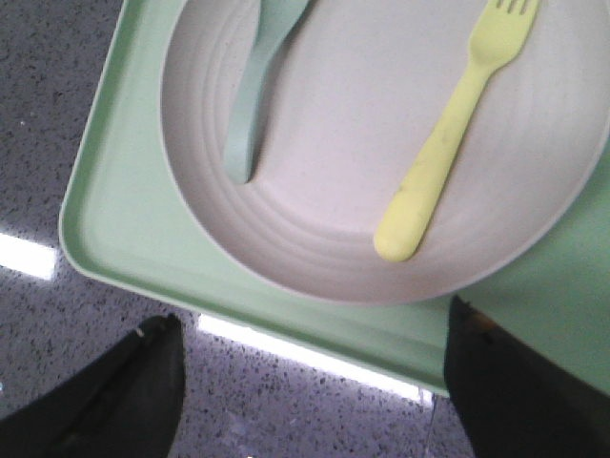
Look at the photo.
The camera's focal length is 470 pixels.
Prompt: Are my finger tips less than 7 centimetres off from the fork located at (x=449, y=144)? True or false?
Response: False.

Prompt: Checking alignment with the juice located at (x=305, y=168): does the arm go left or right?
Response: I can't spot any juice.

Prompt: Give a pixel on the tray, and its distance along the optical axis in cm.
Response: (x=125, y=219), 29 centimetres

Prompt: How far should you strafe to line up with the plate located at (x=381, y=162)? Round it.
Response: The side offset from the fingertips to the plate located at (x=381, y=162) works out to 4 centimetres to the right.

